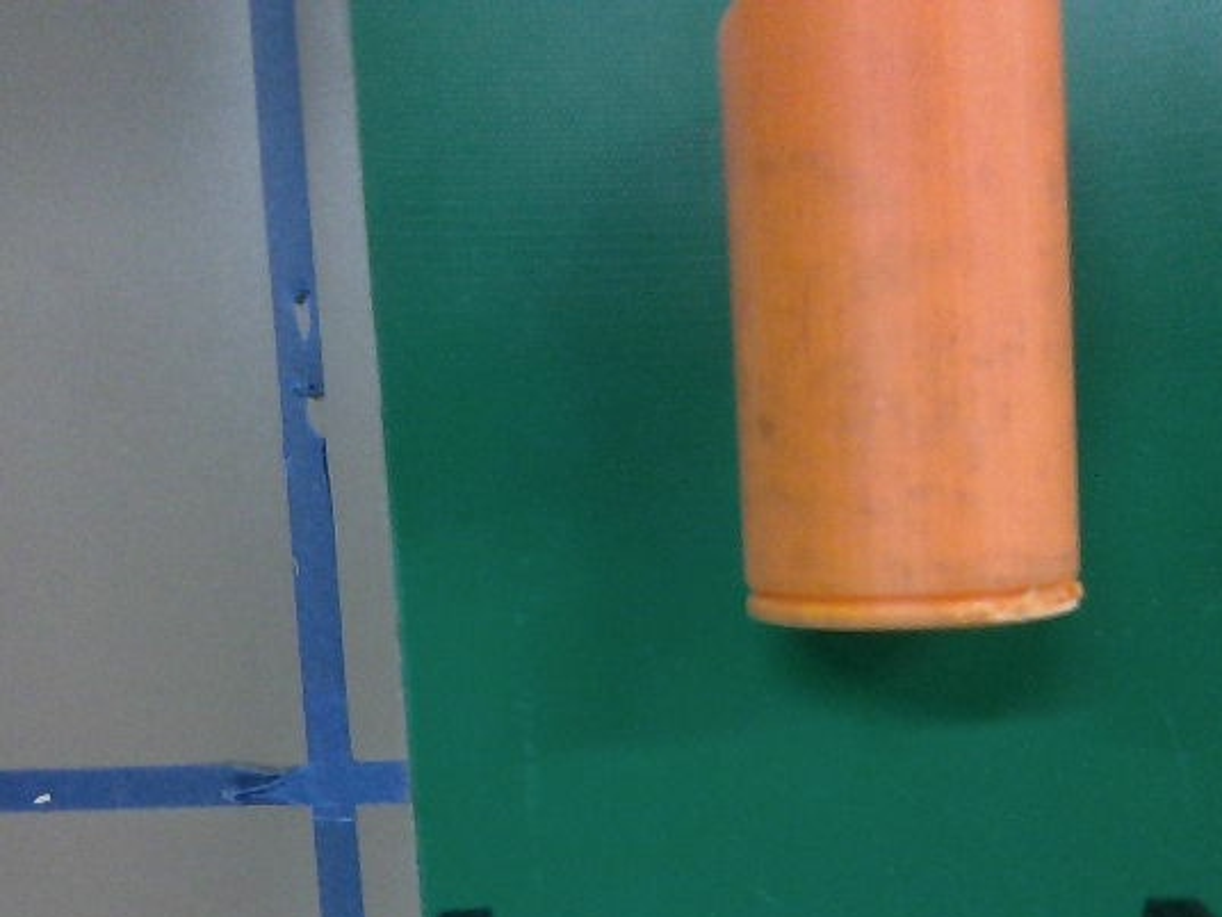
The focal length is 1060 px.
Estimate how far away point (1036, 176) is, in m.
0.136
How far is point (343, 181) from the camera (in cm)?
23.3
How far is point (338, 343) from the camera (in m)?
0.235
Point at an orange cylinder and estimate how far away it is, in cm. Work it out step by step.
Position in the image: (894, 126)
Endpoints: (734, 317), (1069, 306)
Size in pixels = √((1069 - 734)² + (317 - 306)²) = 335 px
True size ≈ 4.5 cm
Distance from the camera = focal length · true size / size in pixels = 1060 · 4.5 / 335 = 14.2 cm
